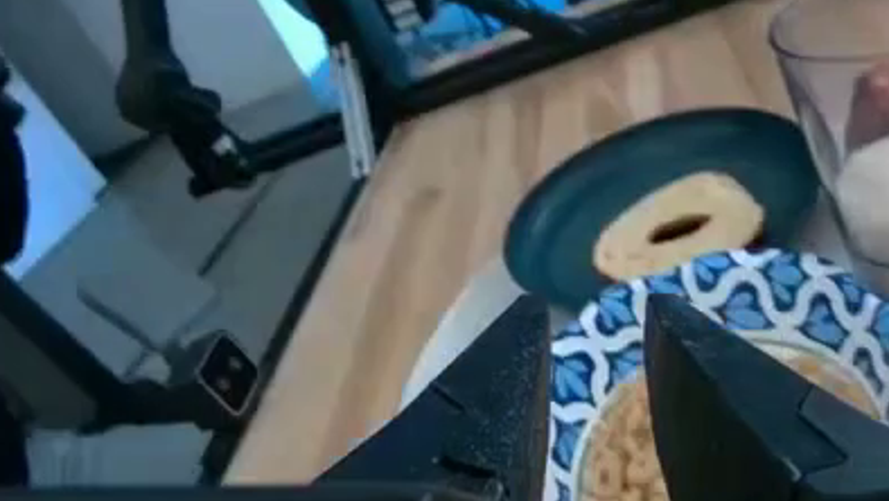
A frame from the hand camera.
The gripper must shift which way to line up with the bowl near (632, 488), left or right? right
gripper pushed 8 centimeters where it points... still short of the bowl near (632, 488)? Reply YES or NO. YES.
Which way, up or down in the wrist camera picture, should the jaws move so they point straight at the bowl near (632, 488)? down
